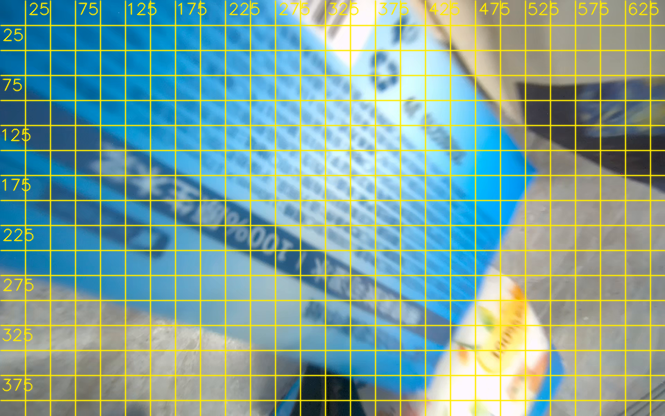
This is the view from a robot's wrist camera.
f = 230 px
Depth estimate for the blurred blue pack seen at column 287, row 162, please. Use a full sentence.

From the viewpoint of this photo, the blurred blue pack seen at column 287, row 162 is 4.8 cm away.

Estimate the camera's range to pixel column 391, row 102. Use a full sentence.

Looking through the camera, pixel column 391, row 102 is about 5.2 cm away.

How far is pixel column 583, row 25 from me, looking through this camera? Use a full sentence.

The distance from the camera to pixel column 583, row 25 is 8.0 cm.

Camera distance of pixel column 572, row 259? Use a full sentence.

The distance between the lens and pixel column 572, row 259 is 21.8 cm.

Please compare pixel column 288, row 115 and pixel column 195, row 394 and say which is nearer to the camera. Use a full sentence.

Of pixel column 195, row 394 and pixel column 288, row 115, the one nearer the lens is pixel column 288, row 115.

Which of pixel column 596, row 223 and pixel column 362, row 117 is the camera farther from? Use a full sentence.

Between pixel column 596, row 223 and pixel column 362, row 117, the object deeper in the scene is pixel column 596, row 223.

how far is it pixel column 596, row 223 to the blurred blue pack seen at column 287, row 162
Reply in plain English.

Straight-line distance, pixel column 596, row 223 to the blurred blue pack seen at column 287, row 162: 31.9 cm.

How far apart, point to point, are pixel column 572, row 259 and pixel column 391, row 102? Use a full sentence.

Between pixel column 572, row 259 and pixel column 391, row 102, the distance is 28.0 cm.

